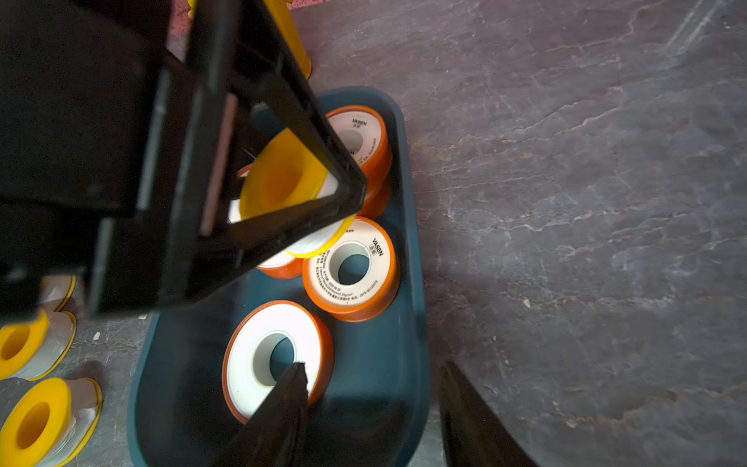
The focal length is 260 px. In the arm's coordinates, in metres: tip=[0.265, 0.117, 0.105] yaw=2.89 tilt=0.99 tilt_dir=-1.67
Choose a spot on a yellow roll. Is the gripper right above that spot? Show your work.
Yellow roll: at (63, 415)
Going straight down, the gripper lands at: (401, 381)
Gap right in the image ≈ -0.247 m
Gap up in the image ≈ -0.022 m
Image right, in the arm's axes = (cos(yaw), sin(yaw)) = (cos(2.89), sin(2.89)) = (-0.969, 0.249)
Image up, in the arm's axes = (-sin(yaw), cos(yaw)) = (-0.249, -0.969)
Move = gap right × image right + gap up × image up = -0.247 × (-0.969, 0.249) + (-0.022) × (-0.249, -0.969) = (0.245, -0.040) m
Target = tip + move = (0.265, 0.117) + (0.245, -0.040) = (0.510, 0.077) m
Length of the move = √(0.245² + (-0.040)²) = 0.248 m
Lined up (within 0.02 m)? 0.248 ≥ 0.02, so no
